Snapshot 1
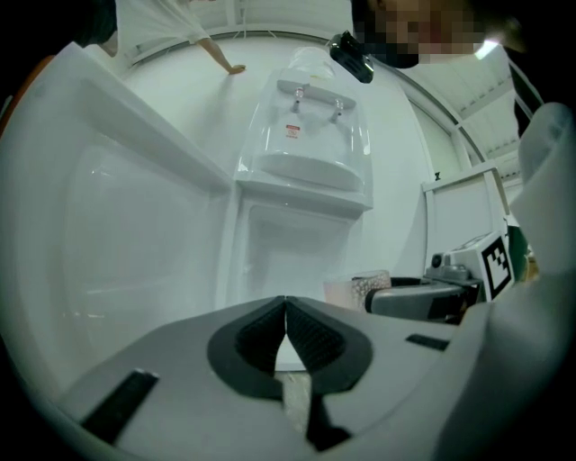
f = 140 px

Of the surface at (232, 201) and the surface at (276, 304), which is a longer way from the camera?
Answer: the surface at (232, 201)
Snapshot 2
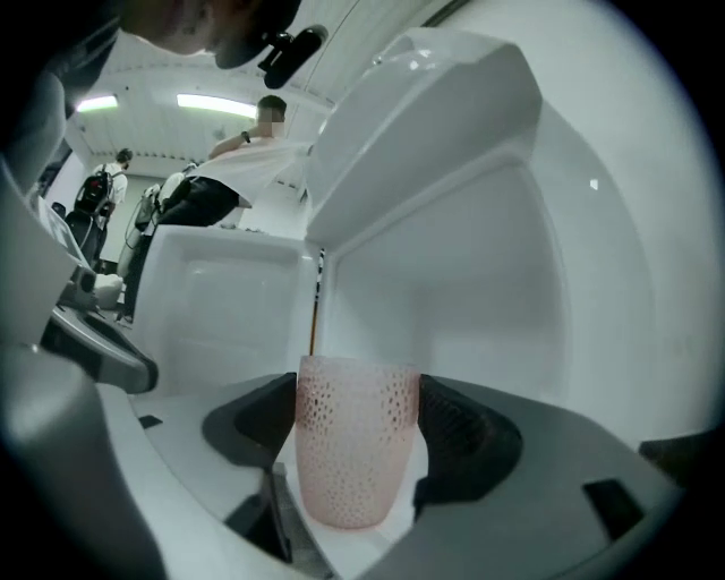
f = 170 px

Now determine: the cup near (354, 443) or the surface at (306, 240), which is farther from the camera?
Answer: the surface at (306, 240)
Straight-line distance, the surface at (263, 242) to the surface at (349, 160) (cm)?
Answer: 18.1 centimeters
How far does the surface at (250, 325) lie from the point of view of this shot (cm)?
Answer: 23.7 centimeters
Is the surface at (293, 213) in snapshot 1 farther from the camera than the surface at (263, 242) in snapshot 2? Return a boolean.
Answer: true
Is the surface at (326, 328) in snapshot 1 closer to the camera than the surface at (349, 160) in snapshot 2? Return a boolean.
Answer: true
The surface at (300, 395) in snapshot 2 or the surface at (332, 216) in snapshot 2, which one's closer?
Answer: the surface at (300, 395) in snapshot 2
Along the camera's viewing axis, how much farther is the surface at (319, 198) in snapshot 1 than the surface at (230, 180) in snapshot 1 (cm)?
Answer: 4.5 centimeters
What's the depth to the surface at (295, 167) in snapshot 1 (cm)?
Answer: 22.9 centimeters
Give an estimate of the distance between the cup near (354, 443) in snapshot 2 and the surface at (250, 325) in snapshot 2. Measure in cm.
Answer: 24.1 centimeters
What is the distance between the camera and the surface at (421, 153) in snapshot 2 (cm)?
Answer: 9.9 centimeters
